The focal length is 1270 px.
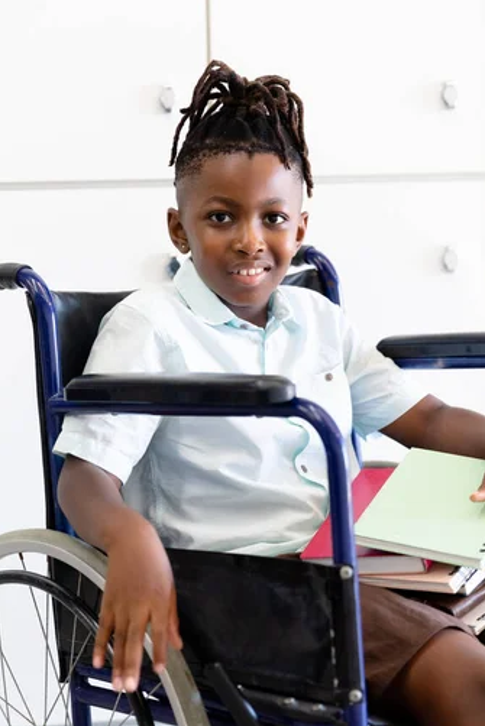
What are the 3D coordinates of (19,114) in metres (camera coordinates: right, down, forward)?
(-0.36, -0.40, 2.05)

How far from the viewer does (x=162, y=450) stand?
133 cm

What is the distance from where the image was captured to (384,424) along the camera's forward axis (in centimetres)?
151

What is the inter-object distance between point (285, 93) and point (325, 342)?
290 millimetres

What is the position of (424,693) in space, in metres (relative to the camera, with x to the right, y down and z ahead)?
(0.16, 0.28, 1.07)

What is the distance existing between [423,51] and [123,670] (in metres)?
1.35

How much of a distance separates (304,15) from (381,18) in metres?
0.13

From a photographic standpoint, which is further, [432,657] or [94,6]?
[94,6]

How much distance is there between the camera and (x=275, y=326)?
4.70 feet

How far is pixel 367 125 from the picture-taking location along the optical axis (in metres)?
2.10

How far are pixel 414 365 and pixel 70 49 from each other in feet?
3.00

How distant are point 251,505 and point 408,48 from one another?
106 cm

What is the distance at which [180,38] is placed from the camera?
6.76 ft

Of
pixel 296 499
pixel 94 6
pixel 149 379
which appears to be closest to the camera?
pixel 149 379

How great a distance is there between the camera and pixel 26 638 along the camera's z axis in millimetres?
2124

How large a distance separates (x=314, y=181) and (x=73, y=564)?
42.9 inches

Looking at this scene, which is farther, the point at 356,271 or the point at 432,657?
the point at 356,271

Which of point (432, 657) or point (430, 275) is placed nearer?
point (432, 657)

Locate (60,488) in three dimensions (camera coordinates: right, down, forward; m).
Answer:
(-0.18, 0.12, 1.24)

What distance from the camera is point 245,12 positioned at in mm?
2059

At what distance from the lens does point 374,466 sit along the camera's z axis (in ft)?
4.72

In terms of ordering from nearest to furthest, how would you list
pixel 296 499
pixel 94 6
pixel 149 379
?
pixel 149 379 → pixel 296 499 → pixel 94 6

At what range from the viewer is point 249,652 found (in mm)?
1093
